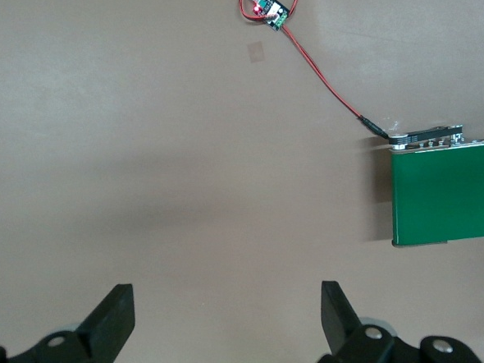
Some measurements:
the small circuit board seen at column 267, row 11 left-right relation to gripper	Right
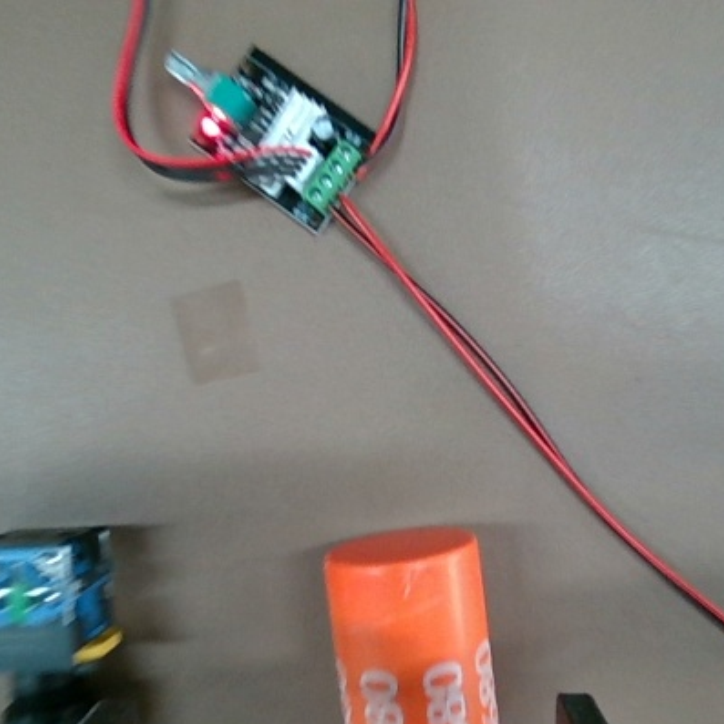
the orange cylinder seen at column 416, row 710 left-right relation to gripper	Right
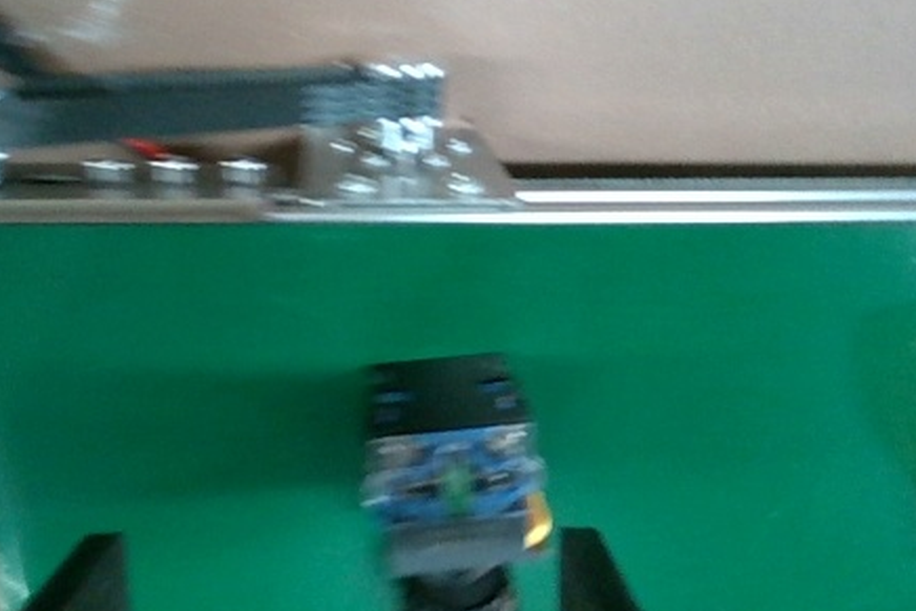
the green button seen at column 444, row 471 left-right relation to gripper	Right
